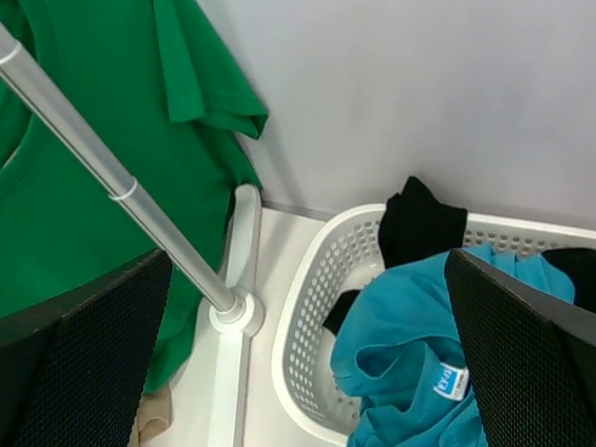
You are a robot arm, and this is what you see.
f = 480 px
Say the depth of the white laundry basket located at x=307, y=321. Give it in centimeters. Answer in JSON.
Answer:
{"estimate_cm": 49.0}
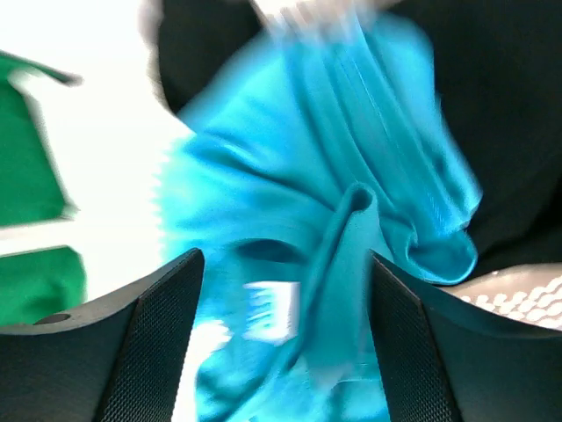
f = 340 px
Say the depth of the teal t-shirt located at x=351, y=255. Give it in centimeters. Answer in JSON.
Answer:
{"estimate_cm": 16.2}
